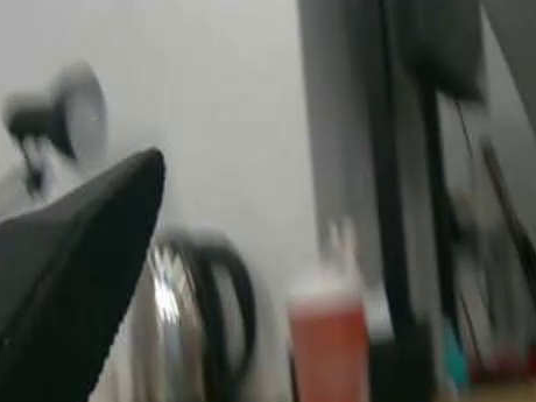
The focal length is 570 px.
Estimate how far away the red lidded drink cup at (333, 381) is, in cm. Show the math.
Physical size ≈ 6.9 cm
Edges: (296, 385), (368, 379)
Size in the image = √((368 − 296)² + (385 − 379)²) = 72 px
Depth = focal length × physical size ÷ size in the image = 570 × 6.9 ÷ 72 = 54.6 cm
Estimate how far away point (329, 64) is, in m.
1.005
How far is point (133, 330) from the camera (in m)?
0.881
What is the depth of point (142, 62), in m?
1.011
